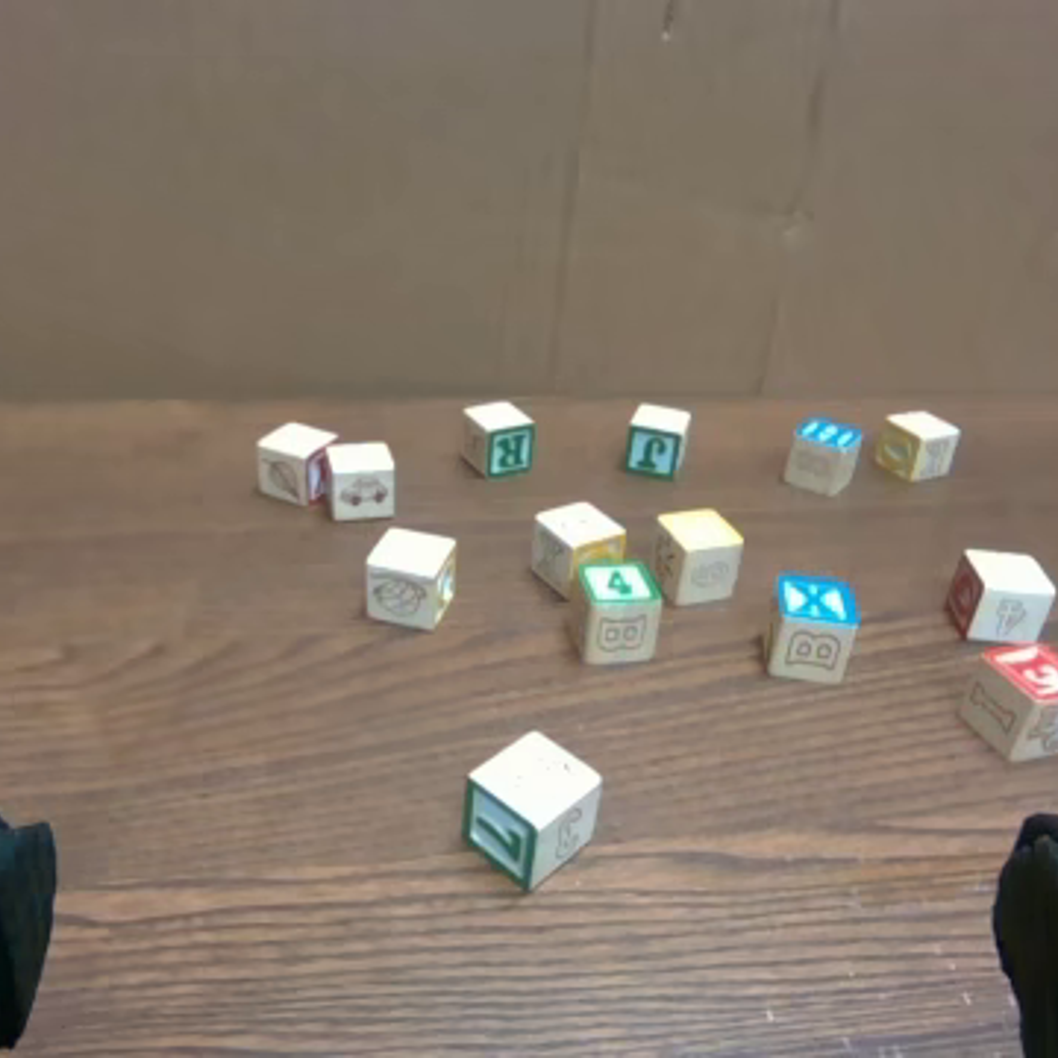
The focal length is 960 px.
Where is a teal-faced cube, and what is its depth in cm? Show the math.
Position in the image: (533, 789)
Endpoints: (481, 855), (577, 759)
Size in pixels = √((577 − 481)² + (855 − 759)²) = 136 px
Actual size ≈ 4.2 cm
Depth = focal length × actual size / size in pixels = 960 × 4.2 / 136 = 29.6 cm
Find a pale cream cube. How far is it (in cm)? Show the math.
Position in the image: (415, 556)
Endpoints: (403, 623), (418, 533)
Size in pixels = √((418 − 403)² + (623 − 533)²) = 91 px
Actual size ≈ 3.8 cm
Depth = focal length × actual size / size in pixels = 960 × 3.8 / 91 = 40.1 cm
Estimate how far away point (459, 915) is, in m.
0.283
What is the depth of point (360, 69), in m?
0.531
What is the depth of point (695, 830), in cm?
31.7
